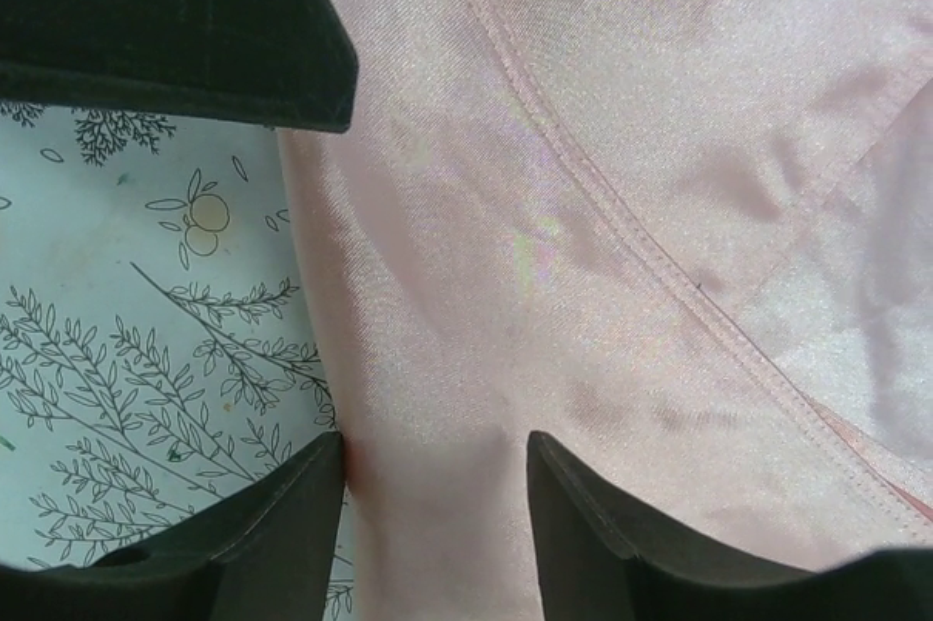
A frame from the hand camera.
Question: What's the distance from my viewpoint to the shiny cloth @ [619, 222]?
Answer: 16.4 centimeters.

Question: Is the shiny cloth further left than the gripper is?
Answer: No.

